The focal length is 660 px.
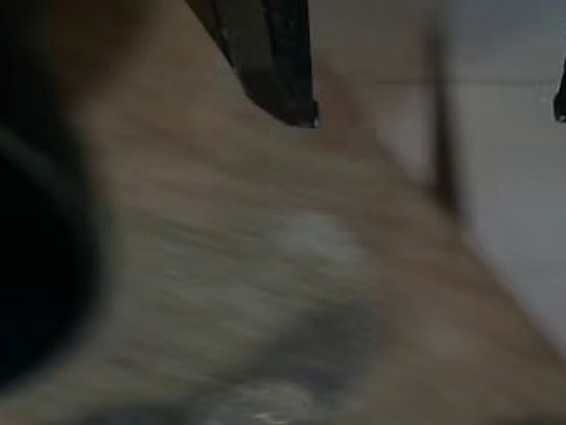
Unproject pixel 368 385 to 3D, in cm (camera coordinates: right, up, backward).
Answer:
(4.0, -8.2, -31.1)

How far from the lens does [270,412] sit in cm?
28.4

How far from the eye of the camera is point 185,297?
0.776ft

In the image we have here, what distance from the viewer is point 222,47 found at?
8.6 cm

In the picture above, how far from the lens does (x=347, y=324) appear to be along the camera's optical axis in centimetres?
26.9

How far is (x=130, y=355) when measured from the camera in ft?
0.85

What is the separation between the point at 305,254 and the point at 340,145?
1.98 inches

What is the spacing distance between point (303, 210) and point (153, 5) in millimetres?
83

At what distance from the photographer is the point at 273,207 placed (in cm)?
21.0

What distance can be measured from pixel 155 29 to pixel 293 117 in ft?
0.23

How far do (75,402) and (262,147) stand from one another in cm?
14.9

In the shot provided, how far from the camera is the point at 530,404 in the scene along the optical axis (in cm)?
35.7

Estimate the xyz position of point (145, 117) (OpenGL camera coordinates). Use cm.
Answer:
(-3.5, 2.5, -17.7)

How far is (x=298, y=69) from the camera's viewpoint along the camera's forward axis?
0.09 meters

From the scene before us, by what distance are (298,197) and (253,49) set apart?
0.13 meters

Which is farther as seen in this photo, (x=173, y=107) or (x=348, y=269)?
(x=348, y=269)

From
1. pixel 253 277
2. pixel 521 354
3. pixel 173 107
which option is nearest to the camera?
pixel 173 107

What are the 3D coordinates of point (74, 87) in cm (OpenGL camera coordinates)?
(-5.1, 3.1, -16.8)

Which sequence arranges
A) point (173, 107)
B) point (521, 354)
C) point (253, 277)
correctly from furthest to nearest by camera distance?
1. point (521, 354)
2. point (253, 277)
3. point (173, 107)

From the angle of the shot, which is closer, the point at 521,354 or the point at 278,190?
the point at 278,190

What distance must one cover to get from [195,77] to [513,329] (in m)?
0.20

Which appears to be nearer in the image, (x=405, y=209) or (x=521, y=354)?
(x=405, y=209)

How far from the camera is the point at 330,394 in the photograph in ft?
1.02
